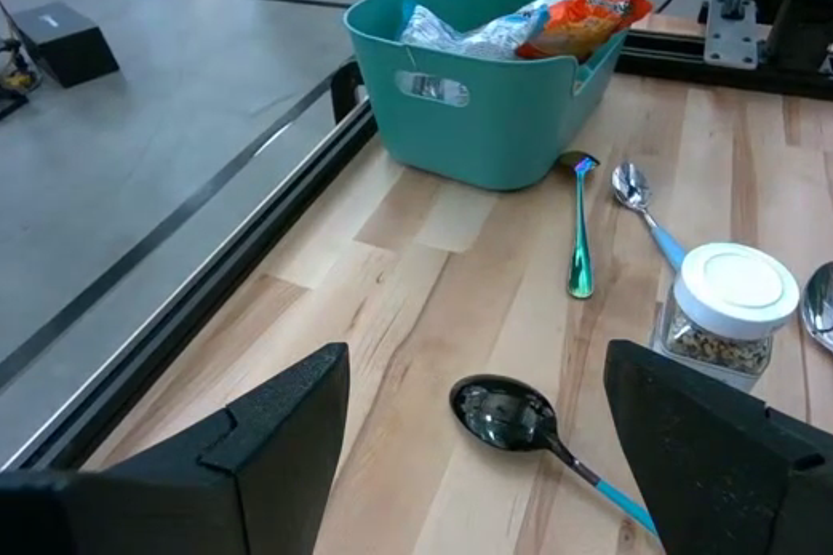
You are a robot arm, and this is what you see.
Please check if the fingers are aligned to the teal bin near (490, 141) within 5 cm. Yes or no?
yes
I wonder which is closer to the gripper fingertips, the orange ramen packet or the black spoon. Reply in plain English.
Closest is the black spoon.
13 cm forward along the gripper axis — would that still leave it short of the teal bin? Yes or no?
yes
